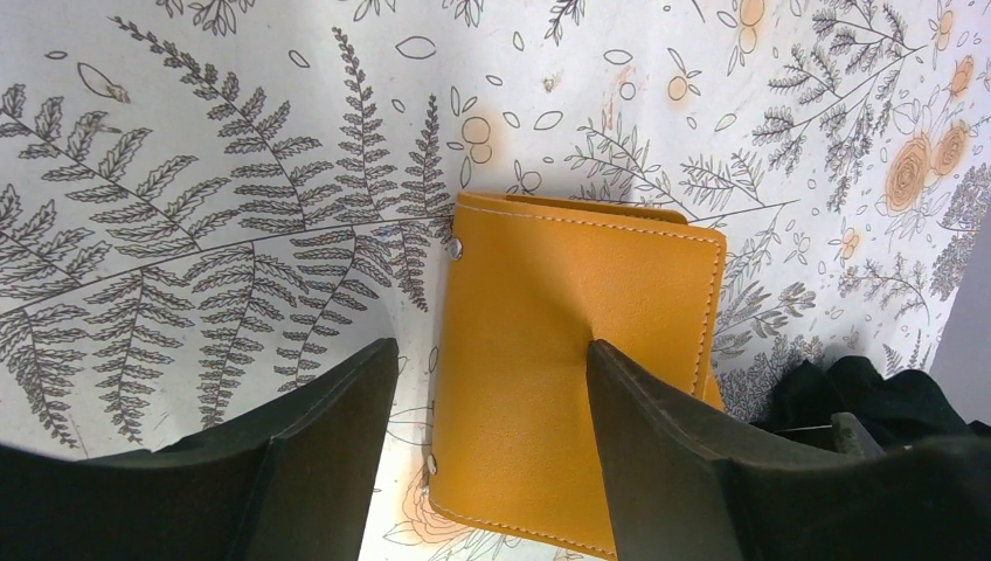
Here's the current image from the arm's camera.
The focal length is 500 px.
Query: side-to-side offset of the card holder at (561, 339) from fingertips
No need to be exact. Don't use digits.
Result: Twenty-one millimetres to the right.
